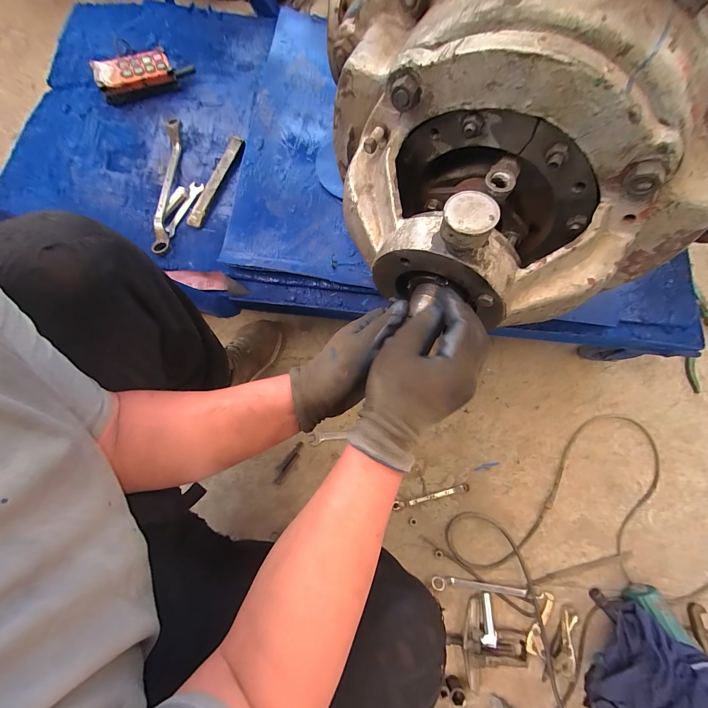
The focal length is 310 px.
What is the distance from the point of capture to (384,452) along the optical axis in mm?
263

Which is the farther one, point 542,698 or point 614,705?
point 542,698

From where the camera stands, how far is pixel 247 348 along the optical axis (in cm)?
73.7

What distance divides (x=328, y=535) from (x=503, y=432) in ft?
2.193

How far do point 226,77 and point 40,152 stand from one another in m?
0.441

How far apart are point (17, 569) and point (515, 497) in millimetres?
855

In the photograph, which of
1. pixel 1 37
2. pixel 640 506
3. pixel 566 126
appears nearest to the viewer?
pixel 566 126

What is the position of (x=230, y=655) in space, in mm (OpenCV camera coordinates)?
(-98, 239, 242)

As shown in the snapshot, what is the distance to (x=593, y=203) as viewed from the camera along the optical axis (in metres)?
0.316

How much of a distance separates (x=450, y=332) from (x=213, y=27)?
996 mm

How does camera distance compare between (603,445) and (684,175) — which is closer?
(684,175)

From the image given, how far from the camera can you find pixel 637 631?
1.934ft

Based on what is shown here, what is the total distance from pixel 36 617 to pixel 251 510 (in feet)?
1.994

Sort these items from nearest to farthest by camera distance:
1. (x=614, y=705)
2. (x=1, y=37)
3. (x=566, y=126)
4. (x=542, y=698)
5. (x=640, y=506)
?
1. (x=566, y=126)
2. (x=614, y=705)
3. (x=542, y=698)
4. (x=640, y=506)
5. (x=1, y=37)

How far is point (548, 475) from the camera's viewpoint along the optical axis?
30.01 inches

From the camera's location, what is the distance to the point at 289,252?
0.626 metres

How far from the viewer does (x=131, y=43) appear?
72.0 centimetres

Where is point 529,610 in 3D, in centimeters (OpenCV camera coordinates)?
(39.6, 57.9, 68.8)

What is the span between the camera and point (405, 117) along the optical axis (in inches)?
12.55

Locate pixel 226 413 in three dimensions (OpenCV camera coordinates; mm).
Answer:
(-132, 62, 314)

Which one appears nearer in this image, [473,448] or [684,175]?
[684,175]

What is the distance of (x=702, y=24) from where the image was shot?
0.823 ft

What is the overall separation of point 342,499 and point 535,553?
2.374 ft
